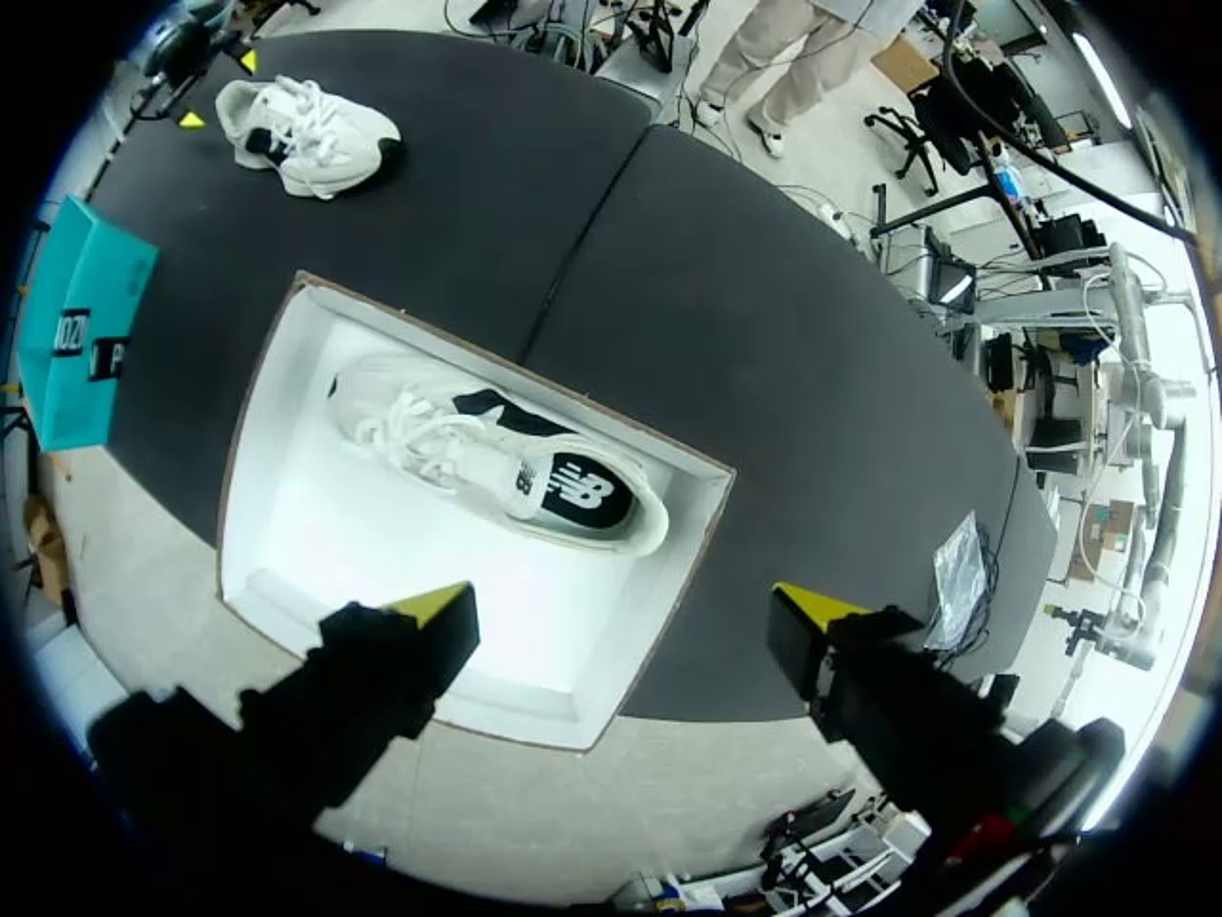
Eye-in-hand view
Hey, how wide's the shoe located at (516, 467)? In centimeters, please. 8.2
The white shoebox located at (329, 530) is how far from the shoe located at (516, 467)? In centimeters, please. 22.0
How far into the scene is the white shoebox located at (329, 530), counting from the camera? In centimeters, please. 31.0
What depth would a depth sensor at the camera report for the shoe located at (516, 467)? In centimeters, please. 27.6
